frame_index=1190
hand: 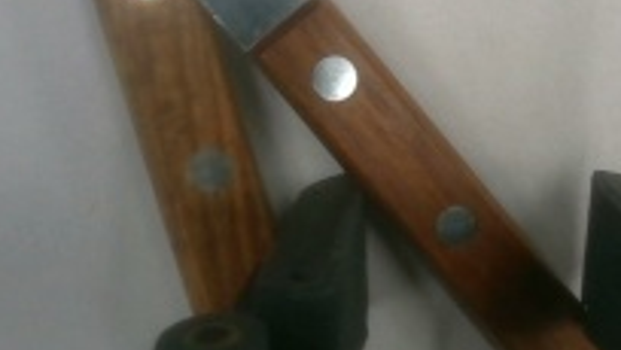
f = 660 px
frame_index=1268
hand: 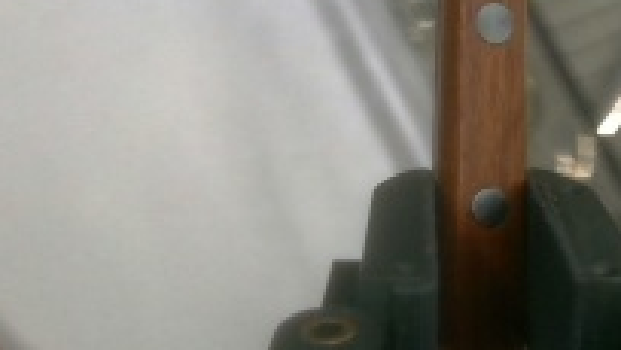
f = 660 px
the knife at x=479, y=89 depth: 84 mm
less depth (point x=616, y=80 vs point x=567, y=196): point x=567, y=196
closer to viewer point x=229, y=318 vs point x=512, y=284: point x=512, y=284
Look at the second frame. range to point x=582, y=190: 85 mm
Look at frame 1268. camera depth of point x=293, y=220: 202 mm
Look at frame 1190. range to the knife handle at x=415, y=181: 99 mm
